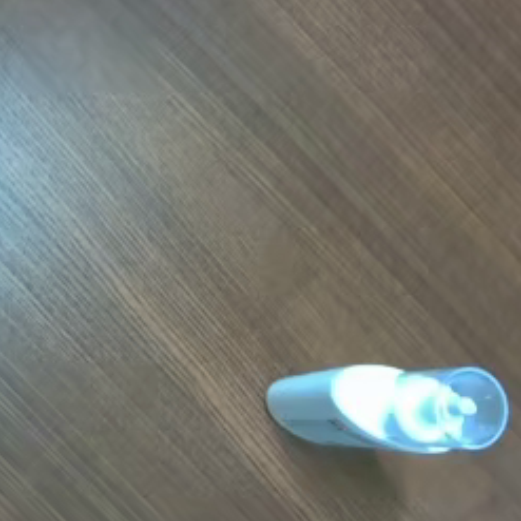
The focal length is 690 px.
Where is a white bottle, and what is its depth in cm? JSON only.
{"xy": [372, 403], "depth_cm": 28.2}
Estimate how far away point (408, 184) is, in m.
0.411
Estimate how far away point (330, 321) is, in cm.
39.1
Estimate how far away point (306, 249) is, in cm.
39.4
